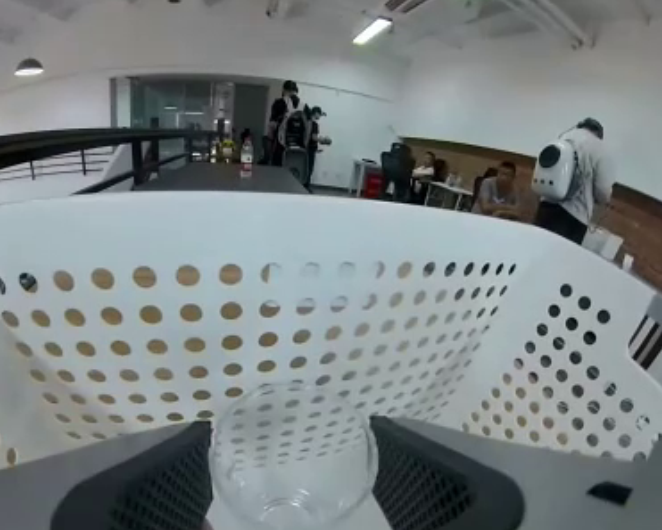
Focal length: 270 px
Not the pixel distance, the real one: how far is point 331,95 from point 452,141, in metres? 2.65
When you look at this photo, can you tell me which of the two, point 341,106 or point 452,141, is positioned farther away from the camera that took it? point 341,106
How far does the camera sit from point 331,95, in metres? 5.24
Estimate depth: point 514,211. Give it in metres. 2.72
Tell me the distance from the viewpoint to point 166,70. Give it in metres. 4.14
Point 327,181: more than 10 meters from the lens or not? No.
Measure the straight-line distance from point 514,211 to point 327,181. Give it in metres. 4.07
